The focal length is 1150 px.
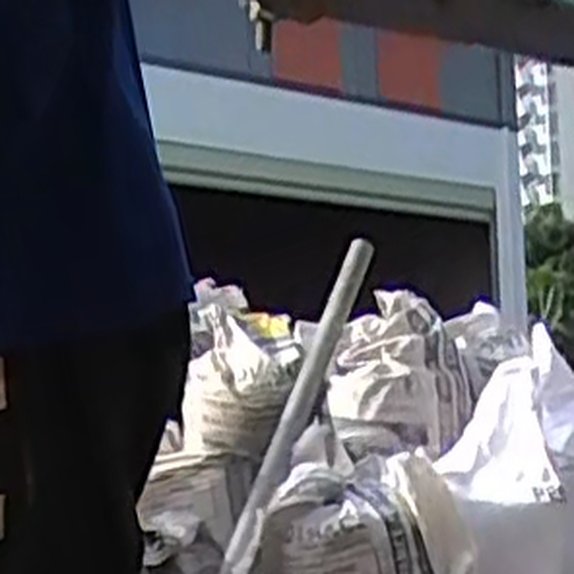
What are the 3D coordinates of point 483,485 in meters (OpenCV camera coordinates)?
(0.339, 0.342, 1.952)

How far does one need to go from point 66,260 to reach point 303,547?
0.815 m

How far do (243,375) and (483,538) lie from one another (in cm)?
67.2

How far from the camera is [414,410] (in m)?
2.162

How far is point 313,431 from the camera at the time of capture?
85.69 inches

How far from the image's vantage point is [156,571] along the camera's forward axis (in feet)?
6.262

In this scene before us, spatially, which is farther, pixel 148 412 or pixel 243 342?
pixel 243 342

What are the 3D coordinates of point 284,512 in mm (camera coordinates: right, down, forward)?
(-6, 363, 1838)

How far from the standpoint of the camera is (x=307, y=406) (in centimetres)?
226.1

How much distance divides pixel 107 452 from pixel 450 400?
1.284 meters

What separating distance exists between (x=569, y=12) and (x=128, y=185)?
1.871ft

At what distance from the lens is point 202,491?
7.358 ft

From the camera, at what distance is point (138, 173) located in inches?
48.62

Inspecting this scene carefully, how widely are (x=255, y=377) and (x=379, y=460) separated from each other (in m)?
0.373

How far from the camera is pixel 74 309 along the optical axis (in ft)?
4.121

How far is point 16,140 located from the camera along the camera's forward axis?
933mm

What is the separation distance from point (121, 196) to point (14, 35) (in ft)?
1.286

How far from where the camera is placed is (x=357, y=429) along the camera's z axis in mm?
2114

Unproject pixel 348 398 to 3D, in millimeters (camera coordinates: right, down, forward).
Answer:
(113, 207, 2138)
